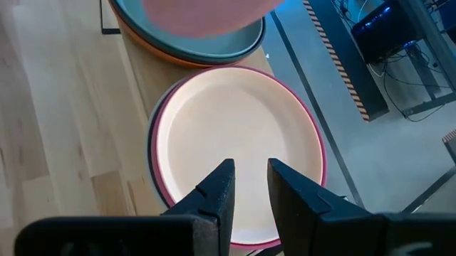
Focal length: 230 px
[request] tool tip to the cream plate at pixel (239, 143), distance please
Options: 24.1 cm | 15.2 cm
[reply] 15.2 cm
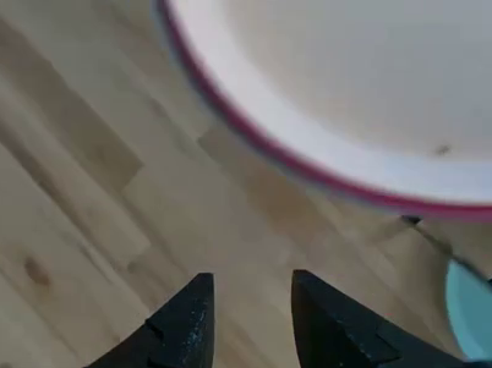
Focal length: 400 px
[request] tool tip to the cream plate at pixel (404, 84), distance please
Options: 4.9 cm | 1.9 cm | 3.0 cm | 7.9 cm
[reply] 7.9 cm
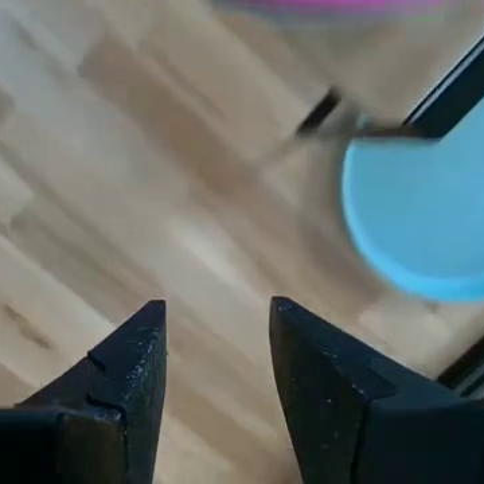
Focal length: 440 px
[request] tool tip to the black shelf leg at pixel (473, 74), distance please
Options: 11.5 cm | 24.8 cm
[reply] 11.5 cm
